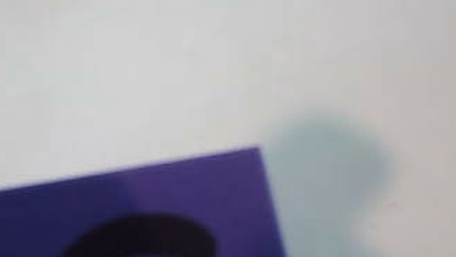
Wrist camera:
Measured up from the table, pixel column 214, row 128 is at 0.0 cm.
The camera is 13.9 cm above the table.
